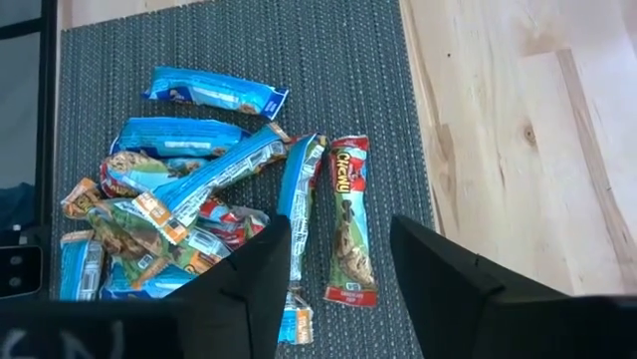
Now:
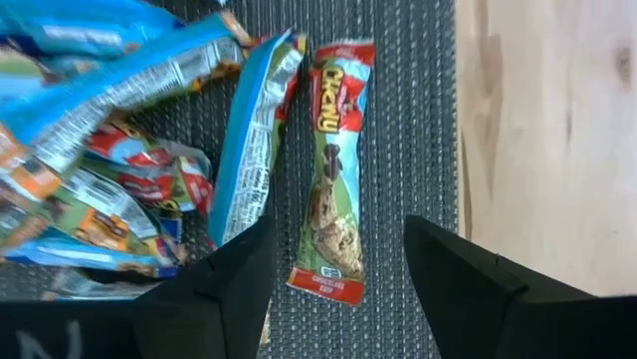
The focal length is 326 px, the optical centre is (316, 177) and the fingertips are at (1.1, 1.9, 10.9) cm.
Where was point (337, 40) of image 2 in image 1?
[344, 135]
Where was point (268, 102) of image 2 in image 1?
[304, 177]
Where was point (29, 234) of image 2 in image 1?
[154, 272]
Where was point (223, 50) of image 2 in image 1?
[274, 147]
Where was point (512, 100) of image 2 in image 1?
[461, 162]
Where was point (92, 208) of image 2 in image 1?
[197, 251]
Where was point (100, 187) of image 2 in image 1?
[202, 237]
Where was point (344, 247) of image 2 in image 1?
[360, 267]
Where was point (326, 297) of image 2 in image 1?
[352, 305]
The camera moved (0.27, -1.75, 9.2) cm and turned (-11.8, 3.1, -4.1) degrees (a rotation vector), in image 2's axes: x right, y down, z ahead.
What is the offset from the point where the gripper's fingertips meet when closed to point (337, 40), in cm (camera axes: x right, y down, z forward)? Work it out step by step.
Match in image 1: (344, 135)
Lens distortion: small
Corrected for the turn = (344, 135) rotated by (11.8, -3.1, 4.1) degrees = (333, 66)
Parallax in y = 66 - 40 = 26 px
Pixels from centre = 66 - 177 = -111 px
Depth = (focal length * move down - pixels from centre * move ahead) / parallax = (326 * (-1.75) - (-111) * 9.2) / 26 = (-570.5 - (-1021.2)) / 26 = 450.7 / 26 = 17.3 cm
Right of the camera = (x - centre x) * depth / focal length = (337 - 316) * 17.3 / 326 = 1.1 cm
Down from the camera = (y - centre y) * depth / focal length = (40 - 177) * 17.3 / 326 = -7.3 cm
Offset = (right, down, depth) - fingertips = (1.1, -7.3, 17.3) - (1.1, 1.9, 10.9) = (0.0, -9.2, 6.4) cm
Would closing now pinch that exact spot? no
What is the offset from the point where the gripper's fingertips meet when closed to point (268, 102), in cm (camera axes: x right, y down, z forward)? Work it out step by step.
Match in image 1: (304, 177)
Lens distortion: small, but there's too little parallax to triangulate reliably
Depth ≈ 16.0 cm
Right of the camera = (x - centre x) * depth / focal length = (268 - 316) * 16.0 / 326 = -2.4 cm
Down from the camera = (y - centre y) * depth / focal length = (102 - 177) * 16.0 / 326 = -3.7 cm
Offset = (right, down, depth) - fingertips = (-2.4, -3.7, 16.0) - (1.1, 1.9, 10.9) = (-3.5, -5.6, 5.1) cm
Would closing now pinch that exact spot? no
